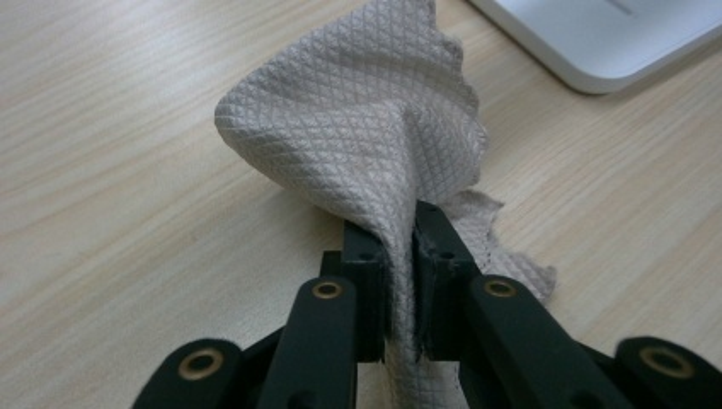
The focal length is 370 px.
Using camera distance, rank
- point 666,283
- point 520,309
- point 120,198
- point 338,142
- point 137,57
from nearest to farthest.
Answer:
point 520,309 < point 338,142 < point 666,283 < point 120,198 < point 137,57

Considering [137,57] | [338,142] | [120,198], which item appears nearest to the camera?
[338,142]

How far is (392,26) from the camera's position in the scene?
0.088 m

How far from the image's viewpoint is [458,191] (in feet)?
0.371

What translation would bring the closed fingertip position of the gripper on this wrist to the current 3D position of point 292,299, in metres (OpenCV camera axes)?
(-0.032, 0.023, 0.008)

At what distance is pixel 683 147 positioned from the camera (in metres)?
0.143

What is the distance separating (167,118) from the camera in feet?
0.524

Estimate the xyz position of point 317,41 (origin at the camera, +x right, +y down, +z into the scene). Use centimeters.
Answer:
(-1.0, -3.8, 8.5)

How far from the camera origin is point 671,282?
0.119 m

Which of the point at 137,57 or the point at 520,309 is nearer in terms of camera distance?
the point at 520,309

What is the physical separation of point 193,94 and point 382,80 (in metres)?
0.110

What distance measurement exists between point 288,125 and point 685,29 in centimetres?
17.2

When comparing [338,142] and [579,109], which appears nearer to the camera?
[338,142]

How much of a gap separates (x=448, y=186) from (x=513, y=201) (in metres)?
0.042

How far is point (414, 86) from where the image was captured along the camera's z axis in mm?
95

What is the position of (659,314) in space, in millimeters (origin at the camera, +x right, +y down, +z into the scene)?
(94, 34, 115)

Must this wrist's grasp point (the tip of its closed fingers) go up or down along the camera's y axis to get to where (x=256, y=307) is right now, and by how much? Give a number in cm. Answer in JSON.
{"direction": "down", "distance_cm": 2.6}

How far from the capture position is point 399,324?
0.264ft

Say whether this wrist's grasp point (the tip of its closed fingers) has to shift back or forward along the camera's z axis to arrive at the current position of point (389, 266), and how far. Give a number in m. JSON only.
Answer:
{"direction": "back", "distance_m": 0.031}

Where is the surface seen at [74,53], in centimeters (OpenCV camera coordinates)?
(-14.1, -7.5, 18.1)

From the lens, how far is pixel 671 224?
128 millimetres

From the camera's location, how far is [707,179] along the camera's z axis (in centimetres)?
13.6

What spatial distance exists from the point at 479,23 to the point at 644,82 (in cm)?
7.7

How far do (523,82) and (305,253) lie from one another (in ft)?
0.390

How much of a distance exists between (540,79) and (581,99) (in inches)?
0.75

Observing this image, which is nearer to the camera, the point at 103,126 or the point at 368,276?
the point at 368,276

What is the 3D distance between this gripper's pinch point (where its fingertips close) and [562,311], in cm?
6.0
